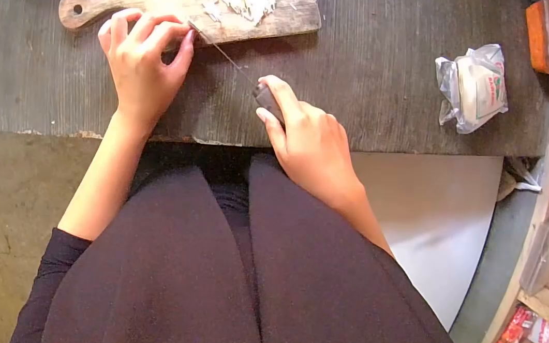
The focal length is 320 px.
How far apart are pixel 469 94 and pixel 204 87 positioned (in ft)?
1.39

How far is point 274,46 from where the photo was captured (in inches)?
14.78

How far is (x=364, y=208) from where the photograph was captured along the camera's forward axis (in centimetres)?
32.5

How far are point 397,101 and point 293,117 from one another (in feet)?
0.70

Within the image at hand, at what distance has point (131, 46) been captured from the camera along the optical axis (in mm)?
274

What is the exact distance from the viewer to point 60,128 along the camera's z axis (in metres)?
0.33

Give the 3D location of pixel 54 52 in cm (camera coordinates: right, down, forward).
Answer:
(-26.6, -14.3, 30.5)

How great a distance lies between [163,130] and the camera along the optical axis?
14.60 inches

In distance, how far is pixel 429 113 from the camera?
45.9cm

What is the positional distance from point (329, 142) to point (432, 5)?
330mm

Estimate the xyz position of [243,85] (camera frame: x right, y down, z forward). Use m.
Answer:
(-0.036, -0.104, 0.377)

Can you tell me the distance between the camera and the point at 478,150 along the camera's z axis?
0.54m

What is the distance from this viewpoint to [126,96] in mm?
305

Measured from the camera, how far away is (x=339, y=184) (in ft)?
1.02

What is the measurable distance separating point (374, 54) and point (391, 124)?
0.10 meters

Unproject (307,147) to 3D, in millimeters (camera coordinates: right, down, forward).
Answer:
(32, -22, 306)
